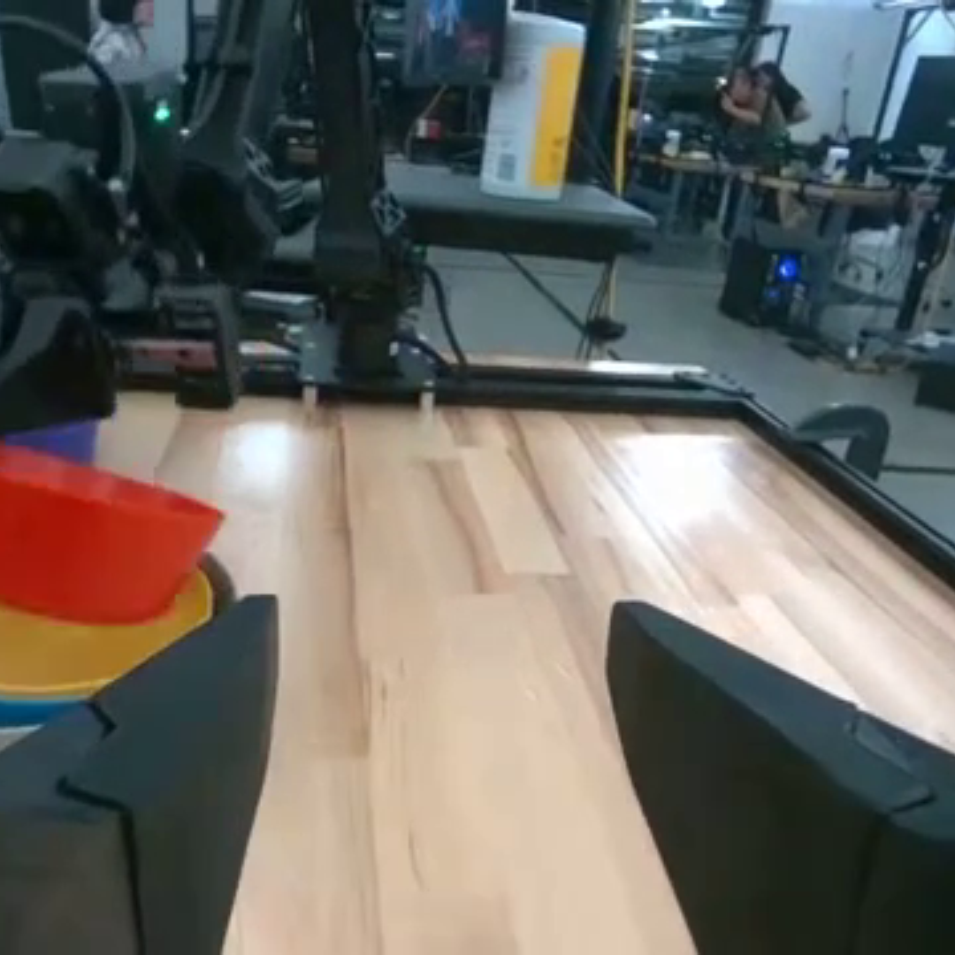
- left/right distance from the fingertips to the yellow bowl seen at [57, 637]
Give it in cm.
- Should be 13.8 cm left.
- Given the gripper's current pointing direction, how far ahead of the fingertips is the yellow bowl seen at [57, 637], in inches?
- It's 7.9 in.
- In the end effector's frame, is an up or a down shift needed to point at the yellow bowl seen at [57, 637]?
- You'd move down.
